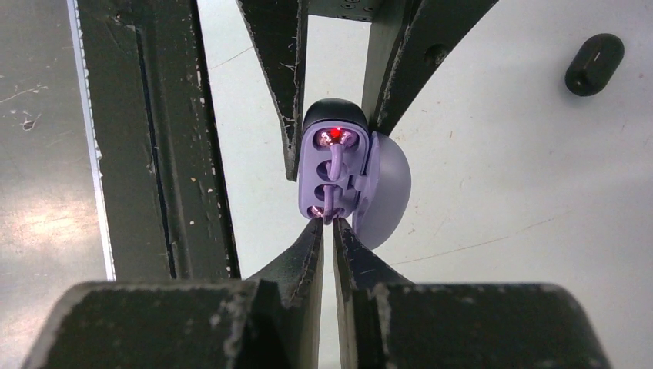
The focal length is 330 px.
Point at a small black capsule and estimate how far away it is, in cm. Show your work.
Pixel: (597, 59)
Edge pixels: (577, 54), (611, 75)
Apparent size = √((611 - 577)² + (75 - 54)²) = 40 px
Real size ≈ 3.8 cm
Depth = focal length · real size / apparent size = 330 · 3.8 / 40 = 31.4 cm
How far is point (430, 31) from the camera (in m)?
0.099
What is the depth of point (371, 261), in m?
0.092
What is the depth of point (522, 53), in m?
0.351
